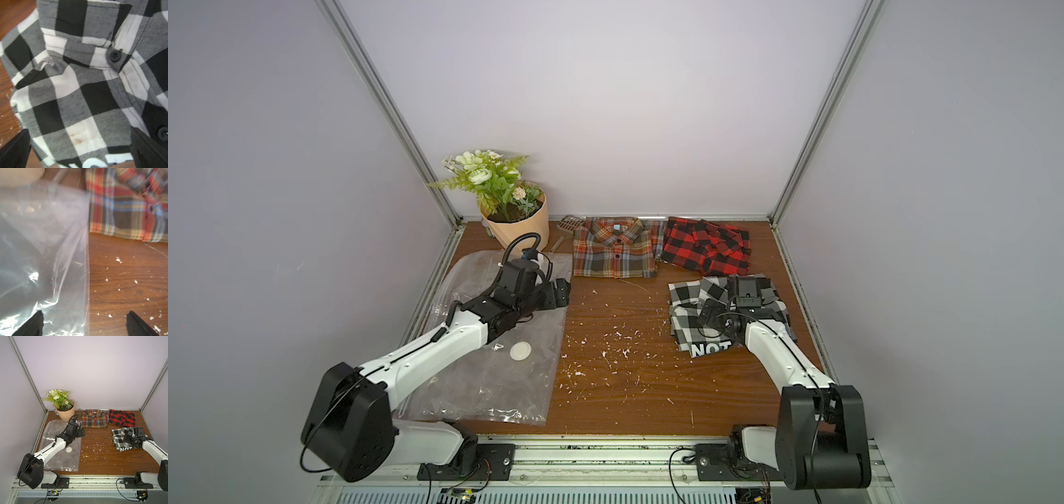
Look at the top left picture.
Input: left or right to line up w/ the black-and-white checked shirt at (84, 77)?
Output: Right.
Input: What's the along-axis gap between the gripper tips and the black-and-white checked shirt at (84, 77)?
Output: 7.6 cm forward.
